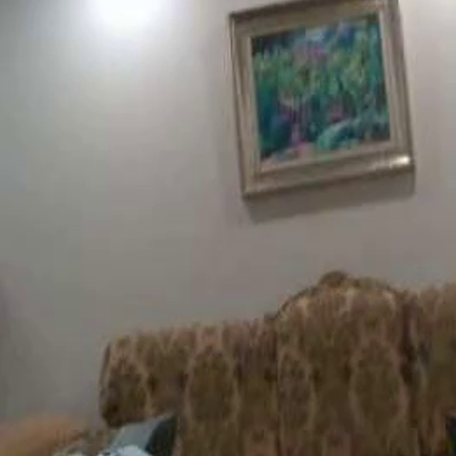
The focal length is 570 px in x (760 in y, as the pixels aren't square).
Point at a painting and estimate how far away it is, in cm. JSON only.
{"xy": [322, 89], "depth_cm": 266.1}
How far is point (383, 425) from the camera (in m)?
2.20
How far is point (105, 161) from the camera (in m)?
2.74
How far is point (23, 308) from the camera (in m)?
2.74
